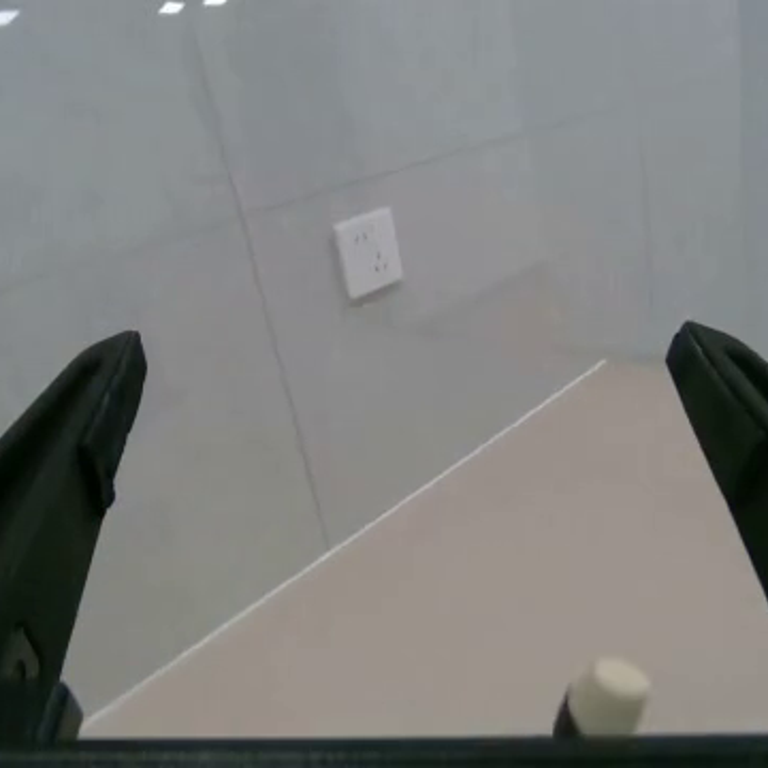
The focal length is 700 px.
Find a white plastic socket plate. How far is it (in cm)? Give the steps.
Pixel: (368, 237)
Edge pixels: (361, 217), (376, 290)
Apparent span = √((376 - 361)² + (290 - 217)²) = 75 px
Actual span ≈ 8.3 cm
Distance from the camera = focal length × actual span / apparent span = 700 × 8.3 / 75 = 77.5 cm
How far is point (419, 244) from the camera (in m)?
0.846
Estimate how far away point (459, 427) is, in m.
0.947
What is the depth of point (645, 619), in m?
0.619
